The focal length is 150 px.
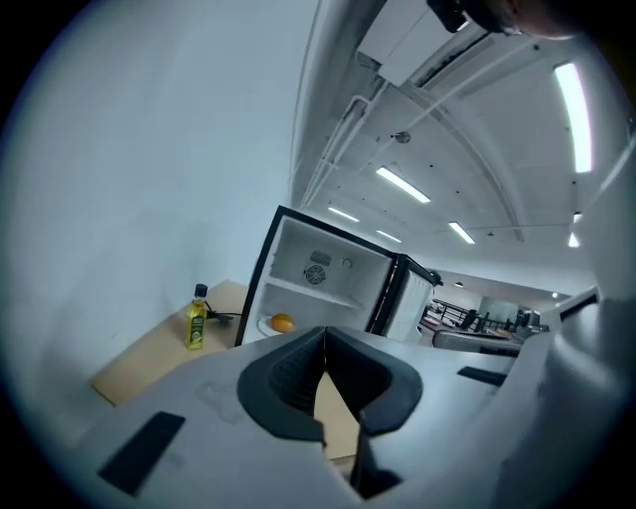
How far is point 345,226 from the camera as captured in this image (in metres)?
5.01

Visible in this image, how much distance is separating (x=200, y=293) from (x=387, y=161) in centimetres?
343.1

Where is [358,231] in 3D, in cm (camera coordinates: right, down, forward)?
(129.3, -75.8, 497.2)

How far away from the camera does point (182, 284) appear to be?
0.44 meters

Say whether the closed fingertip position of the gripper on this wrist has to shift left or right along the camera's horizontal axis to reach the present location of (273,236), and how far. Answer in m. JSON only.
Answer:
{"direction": "left", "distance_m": 0.133}

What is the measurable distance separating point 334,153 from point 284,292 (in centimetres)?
228.0

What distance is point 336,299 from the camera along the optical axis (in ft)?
1.66

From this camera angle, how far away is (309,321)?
0.62m

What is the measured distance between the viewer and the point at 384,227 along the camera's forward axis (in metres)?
4.82

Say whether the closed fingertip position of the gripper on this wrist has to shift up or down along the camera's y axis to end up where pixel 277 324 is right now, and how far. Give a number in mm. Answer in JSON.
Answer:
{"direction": "down", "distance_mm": 203}

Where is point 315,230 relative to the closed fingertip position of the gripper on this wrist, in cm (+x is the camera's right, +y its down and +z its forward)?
(-2.1, -11.8, 30.3)

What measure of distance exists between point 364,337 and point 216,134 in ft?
1.90

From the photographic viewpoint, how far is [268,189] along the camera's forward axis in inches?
48.57

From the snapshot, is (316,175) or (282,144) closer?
(282,144)

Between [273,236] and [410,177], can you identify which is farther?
[410,177]

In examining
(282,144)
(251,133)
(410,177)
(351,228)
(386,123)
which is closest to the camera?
(251,133)

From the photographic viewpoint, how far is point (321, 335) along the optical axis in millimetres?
98

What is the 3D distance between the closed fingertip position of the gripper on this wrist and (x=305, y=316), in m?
0.56

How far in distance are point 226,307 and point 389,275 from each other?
2.328 feet

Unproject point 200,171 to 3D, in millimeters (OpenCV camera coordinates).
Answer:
(-356, -244, 341)

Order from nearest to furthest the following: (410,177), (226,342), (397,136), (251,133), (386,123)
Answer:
(226,342)
(251,133)
(397,136)
(386,123)
(410,177)

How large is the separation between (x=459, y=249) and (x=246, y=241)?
19.208 feet

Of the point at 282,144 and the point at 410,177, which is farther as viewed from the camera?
the point at 410,177

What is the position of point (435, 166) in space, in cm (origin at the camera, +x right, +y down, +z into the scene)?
(215.0, -162.1, 214.7)

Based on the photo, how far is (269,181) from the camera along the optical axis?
1143 millimetres

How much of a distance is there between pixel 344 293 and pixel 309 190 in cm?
343.8

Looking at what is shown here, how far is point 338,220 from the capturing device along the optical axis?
16.248ft
